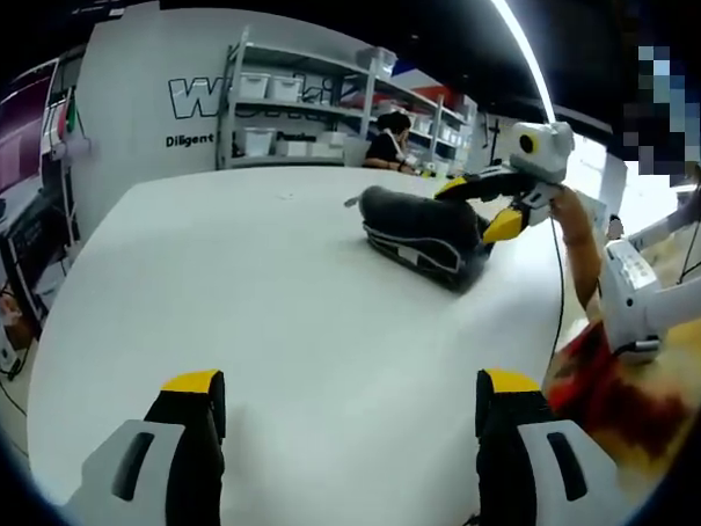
**Question:** For this image, is the camera closer to the round white table located at <240, 323> or not, when compared with the dark grey fluffy towel located at <425, 234>? True or false?
**Answer:** True

**Question:** Tell me the distance between the camera and the surface at <415, 248>. (in millimeters)
**Answer:** 294 mm

**Question:** Verify: the surface at <285, 238> has smaller depth from the camera than the surface at <184, 207>. True or false?
**Answer:** True

**Question:** hey which is further back, the surface at <270, 402> or the surface at <218, 214>
**Answer:** The surface at <218, 214>

**Question:** Tell me how far into the scene the surface at <331, 415> sits, measured from the camera. (in millimeters)
**Answer:** 130 mm

**Question:** How far from the camera would you say the surface at <221, 316> is? (in millimeters)
**Answer:** 189 mm

**Question:** I'd like to know the distance between the round white table located at <240, 323> and the dark grey fluffy towel located at <425, 234>. (in millimeters)
**Answer:** 225 mm

